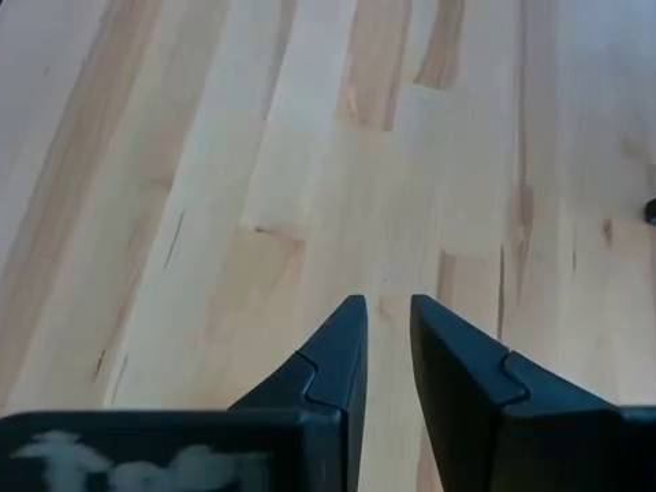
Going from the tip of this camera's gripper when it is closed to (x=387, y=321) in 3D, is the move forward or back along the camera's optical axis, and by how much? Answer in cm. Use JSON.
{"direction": "forward", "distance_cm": 16.5}

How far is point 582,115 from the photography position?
342 millimetres

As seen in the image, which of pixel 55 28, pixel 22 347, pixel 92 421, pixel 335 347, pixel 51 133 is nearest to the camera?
pixel 92 421

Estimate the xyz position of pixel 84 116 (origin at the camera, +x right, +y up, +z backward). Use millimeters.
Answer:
(-153, 81, -288)

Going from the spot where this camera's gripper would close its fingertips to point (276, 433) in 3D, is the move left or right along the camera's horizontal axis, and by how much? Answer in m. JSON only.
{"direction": "left", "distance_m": 0.022}

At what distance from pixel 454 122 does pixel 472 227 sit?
0.08 m

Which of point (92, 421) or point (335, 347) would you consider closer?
point (92, 421)

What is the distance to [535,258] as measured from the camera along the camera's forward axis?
0.30m

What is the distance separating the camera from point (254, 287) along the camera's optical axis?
10.61 inches

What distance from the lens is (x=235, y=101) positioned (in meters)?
0.30

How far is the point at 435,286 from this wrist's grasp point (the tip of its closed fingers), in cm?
18.3

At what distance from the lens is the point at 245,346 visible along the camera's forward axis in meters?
0.26

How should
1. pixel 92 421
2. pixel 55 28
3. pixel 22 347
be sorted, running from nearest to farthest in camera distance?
pixel 92 421 < pixel 22 347 < pixel 55 28

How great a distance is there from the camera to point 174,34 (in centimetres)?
31.5

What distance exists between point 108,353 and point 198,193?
4.12 inches

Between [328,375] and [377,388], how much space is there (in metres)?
0.21

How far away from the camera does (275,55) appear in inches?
12.62

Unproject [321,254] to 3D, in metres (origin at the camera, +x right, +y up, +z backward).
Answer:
(-0.003, -0.005, -0.281)

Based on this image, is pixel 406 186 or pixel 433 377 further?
pixel 406 186

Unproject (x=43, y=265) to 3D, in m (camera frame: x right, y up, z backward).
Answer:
(-0.159, -0.011, -0.258)

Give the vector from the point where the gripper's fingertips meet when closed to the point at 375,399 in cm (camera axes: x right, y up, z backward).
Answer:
(1.0, -7.2, -15.0)

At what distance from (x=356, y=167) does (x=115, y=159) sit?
0.498 ft

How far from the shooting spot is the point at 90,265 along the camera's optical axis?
0.26 meters

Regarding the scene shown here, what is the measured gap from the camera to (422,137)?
1.037 feet

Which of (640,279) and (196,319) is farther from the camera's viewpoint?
(640,279)

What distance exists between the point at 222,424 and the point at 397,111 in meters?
0.31

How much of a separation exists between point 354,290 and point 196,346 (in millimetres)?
98
